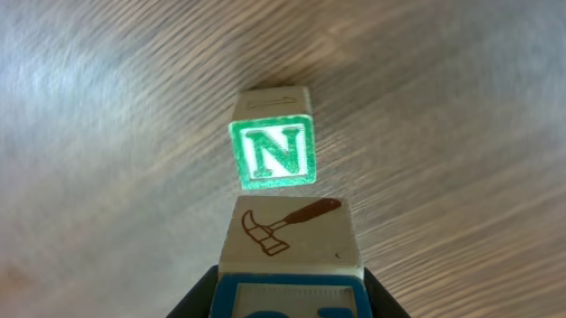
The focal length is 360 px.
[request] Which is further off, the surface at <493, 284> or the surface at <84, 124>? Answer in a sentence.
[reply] The surface at <493, 284> is farther.
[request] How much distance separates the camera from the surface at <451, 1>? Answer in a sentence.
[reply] It's roughly 5.3 in from the lens.
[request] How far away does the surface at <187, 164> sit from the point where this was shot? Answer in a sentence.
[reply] It's roughly 6.8 in from the lens.
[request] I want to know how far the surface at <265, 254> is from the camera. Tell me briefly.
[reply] Roughly 3.2 in.
